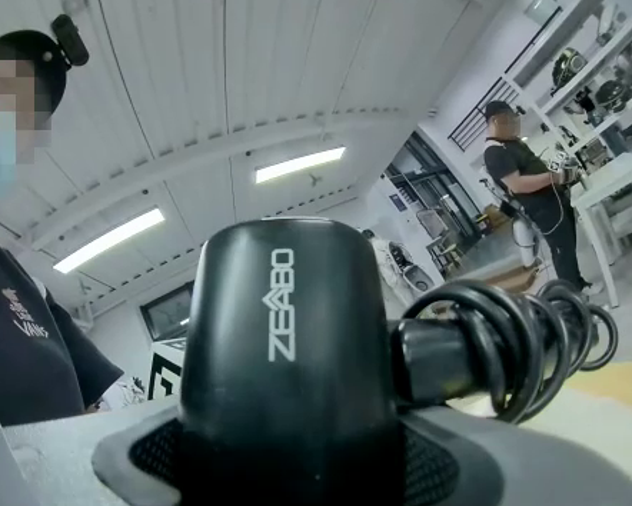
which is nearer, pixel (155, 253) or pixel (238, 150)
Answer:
pixel (238, 150)
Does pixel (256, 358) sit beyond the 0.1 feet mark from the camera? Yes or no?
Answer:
yes
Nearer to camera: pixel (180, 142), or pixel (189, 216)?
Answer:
pixel (180, 142)
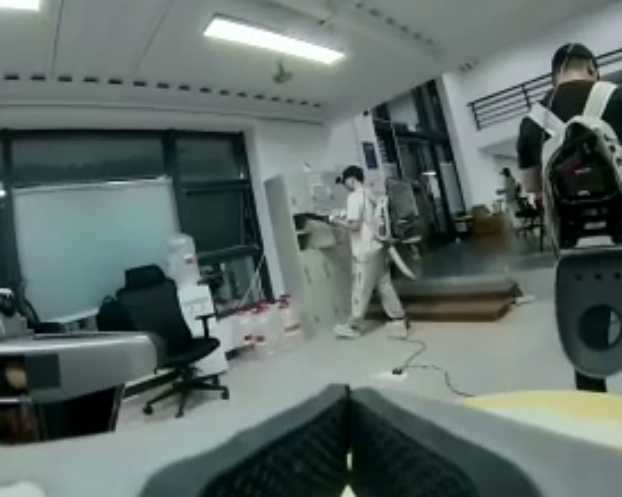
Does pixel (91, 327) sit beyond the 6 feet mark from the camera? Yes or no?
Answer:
yes
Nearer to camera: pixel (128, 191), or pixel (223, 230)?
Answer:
pixel (128, 191)
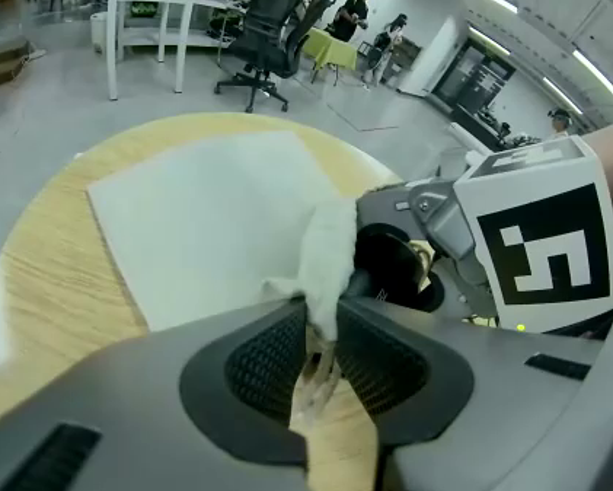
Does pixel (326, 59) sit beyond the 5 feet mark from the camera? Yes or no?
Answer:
yes
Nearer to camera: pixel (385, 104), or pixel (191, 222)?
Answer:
pixel (191, 222)
